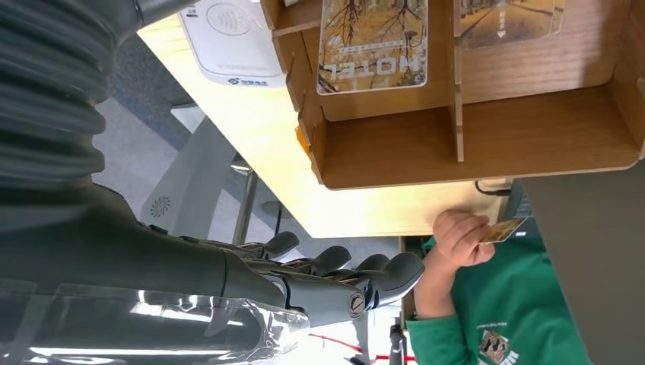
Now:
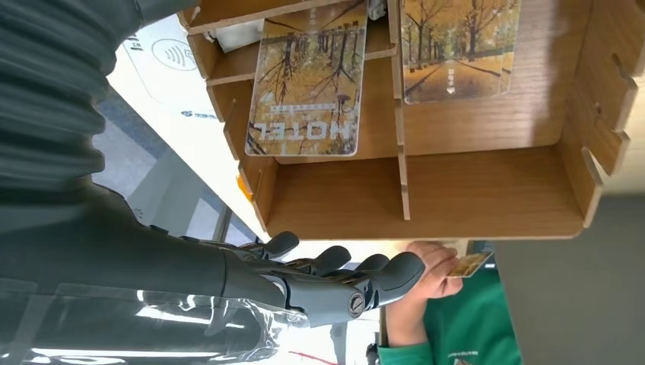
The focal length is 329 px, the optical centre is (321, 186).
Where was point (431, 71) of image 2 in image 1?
[482, 15]
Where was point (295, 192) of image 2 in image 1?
[346, 145]
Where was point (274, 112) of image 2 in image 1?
[343, 54]
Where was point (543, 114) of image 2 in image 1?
[594, 52]
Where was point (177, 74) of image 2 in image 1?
[228, 40]
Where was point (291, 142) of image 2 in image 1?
[362, 79]
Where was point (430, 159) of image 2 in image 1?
[477, 107]
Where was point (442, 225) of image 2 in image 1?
[495, 165]
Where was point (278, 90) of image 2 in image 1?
[345, 33]
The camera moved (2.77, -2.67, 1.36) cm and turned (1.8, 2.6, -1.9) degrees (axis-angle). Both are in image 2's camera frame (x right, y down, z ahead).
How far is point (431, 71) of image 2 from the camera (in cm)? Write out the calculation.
Match in image 1: (482, 15)
Lens distortion: small
Without the rotation = (482, 15) rotated by (-1.8, -2.6, 1.9) degrees = (467, 36)
Disparity in x = 467 − 431 = 36 px
Pixels from centre = 467 − 321 = 146 px
Depth = (focal length × move right − pixels from centre × move ahead) ÷ disparity = (329 × 2.77 − 146 × 1.36) ÷ 36 = (911.33 − 198.56) ÷ 36 = 712.77 ÷ 36 = 19.8 cm
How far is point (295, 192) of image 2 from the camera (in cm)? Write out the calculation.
Match in image 1: (346, 145)
Lens distortion: small
Without the rotation = (346, 145) rotated by (-1.8, -2.6, 1.9) degrees = (332, 156)
Disparity in x = 332 − 295 = 37 px
Pixels from centre = 332 − 321 = 11 px
Depth = (focal length × move right − pixels from centre × move ahead) ÷ disparity = (329 × 2.77 − 11 × 1.36) ÷ 37 = (911.33 − 14.96) ÷ 37 = 896.37 ÷ 37 = 24.2 cm
